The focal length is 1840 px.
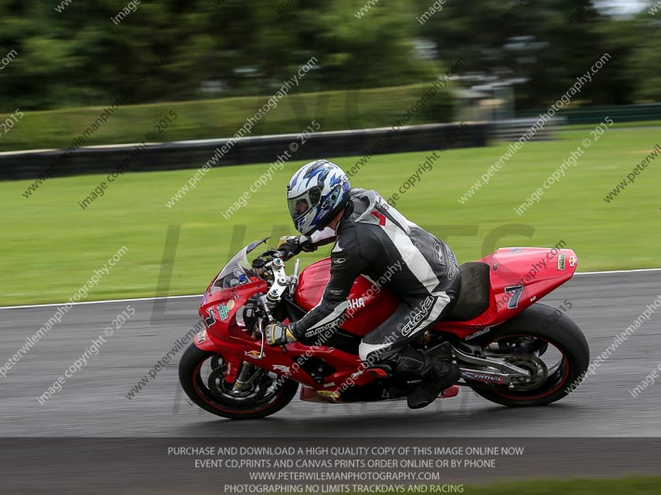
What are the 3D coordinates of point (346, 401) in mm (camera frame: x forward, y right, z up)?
(12179, 104, -1019)

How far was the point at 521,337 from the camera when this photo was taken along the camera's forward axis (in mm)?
12170

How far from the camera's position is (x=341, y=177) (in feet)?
37.6

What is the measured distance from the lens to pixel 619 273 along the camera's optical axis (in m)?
20.3

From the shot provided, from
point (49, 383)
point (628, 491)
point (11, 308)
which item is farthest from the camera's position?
point (11, 308)

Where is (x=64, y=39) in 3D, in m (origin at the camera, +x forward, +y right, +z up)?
(59.54, -8.58, 6.72)

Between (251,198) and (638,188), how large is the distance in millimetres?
7184

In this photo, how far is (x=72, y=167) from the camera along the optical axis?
135 ft

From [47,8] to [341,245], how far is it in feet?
160

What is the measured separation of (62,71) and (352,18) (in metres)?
10.2

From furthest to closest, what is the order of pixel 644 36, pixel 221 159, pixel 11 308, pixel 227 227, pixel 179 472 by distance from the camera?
pixel 644 36, pixel 221 159, pixel 227 227, pixel 11 308, pixel 179 472

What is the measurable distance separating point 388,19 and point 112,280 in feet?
138

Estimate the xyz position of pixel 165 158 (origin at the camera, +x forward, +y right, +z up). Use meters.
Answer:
(41.59, -3.71, 2.01)

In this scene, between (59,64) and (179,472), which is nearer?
(179,472)

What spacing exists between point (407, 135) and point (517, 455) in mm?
33053

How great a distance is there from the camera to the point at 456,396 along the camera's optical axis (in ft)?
42.8

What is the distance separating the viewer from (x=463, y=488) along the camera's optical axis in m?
9.23

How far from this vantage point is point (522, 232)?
1478 centimetres

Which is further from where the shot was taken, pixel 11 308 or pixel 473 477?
pixel 11 308

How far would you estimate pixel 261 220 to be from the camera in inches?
1188

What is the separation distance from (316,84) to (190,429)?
51555mm

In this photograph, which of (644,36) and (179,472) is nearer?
(179,472)

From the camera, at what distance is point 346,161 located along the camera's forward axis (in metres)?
41.7
